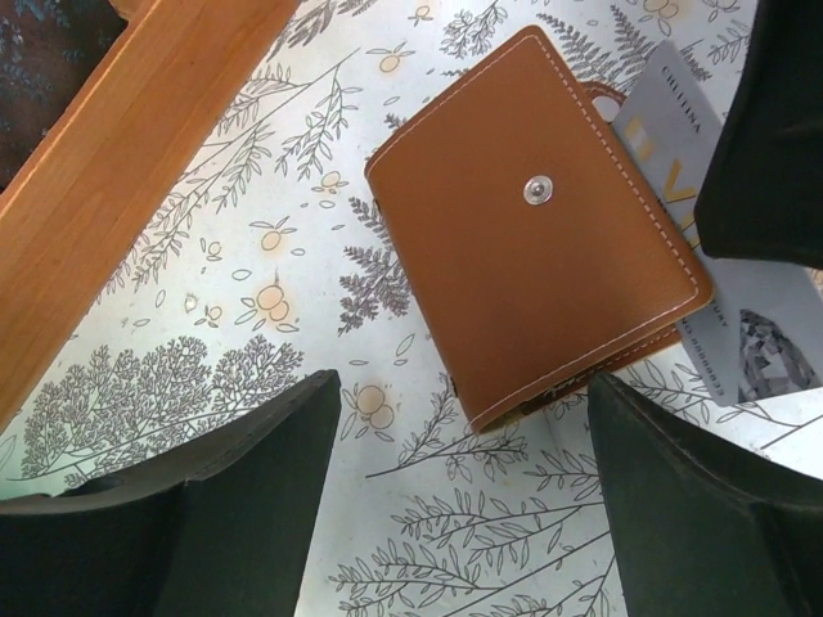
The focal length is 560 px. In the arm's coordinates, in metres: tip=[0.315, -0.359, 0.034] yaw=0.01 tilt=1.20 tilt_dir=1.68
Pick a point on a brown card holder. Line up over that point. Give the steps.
Brown card holder: at (556, 283)
Spot straight below the gripper: (475, 391)
Offset right in the image ≈ 0.025 m
Offset up in the image ≈ 0.028 m
Image right, in the arm's axes = (cos(yaw), sin(yaw)) = (cos(0.01), sin(0.01)) = (1.000, 0.010)
Image up, in the arm's axes = (-sin(yaw), cos(yaw)) = (-0.010, 1.000)
Move = offset right · image right + offset up · image up = 0.025 · (1.000, 0.010) + 0.028 · (-0.010, 1.000) = (0.025, 0.028) m
Target = tip + move = (0.315, -0.359) + (0.025, 0.028) = (0.340, -0.331) m
Length of the move = √(0.025² + 0.028²) = 0.038 m
Lined up already (within 0.02 m)? 0.038 ≥ 0.02, so no
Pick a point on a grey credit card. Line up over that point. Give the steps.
Grey credit card: at (764, 339)
Spot straight below the gripper: (475, 391)
Offset right in the image ≈ 0.074 m
Offset up in the image ≈ 0.005 m
Image right, in the arm's axes = (cos(yaw), sin(yaw)) = (cos(0.01), sin(0.01)) = (1.000, 0.010)
Image up, in the arm's axes = (-sin(yaw), cos(yaw)) = (-0.010, 1.000)
Move = offset right · image right + offset up · image up = 0.074 · (1.000, 0.010) + 0.005 · (-0.010, 1.000) = (0.074, 0.006) m
Target = tip + move = (0.315, -0.359) + (0.074, 0.006) = (0.389, -0.353) m
Length of the move = √(0.074² + 0.006²) = 0.074 m
Lined up already (within 0.02 m)? 0.074 ≥ 0.02, so no
